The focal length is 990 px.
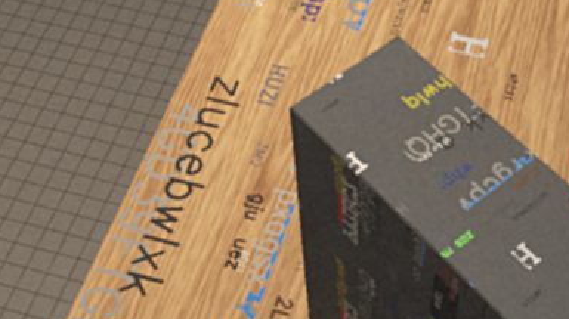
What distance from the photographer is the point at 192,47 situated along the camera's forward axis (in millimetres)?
1946

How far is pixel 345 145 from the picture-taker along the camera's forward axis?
0.39 meters

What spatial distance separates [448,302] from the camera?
381 mm

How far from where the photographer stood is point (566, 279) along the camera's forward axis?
0.35 m
